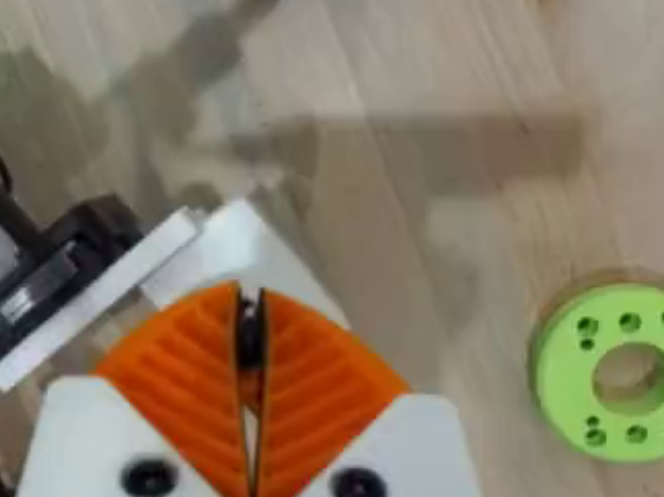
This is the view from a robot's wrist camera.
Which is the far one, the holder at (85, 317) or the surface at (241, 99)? the surface at (241, 99)
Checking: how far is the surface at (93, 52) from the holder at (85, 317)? 22.3cm
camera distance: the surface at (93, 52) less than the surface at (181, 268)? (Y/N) N
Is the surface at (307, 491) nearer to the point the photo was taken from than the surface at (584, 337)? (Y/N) Y
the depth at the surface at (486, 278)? 40.4cm
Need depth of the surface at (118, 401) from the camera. 12.8cm
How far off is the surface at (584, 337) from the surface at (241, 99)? 21.0cm
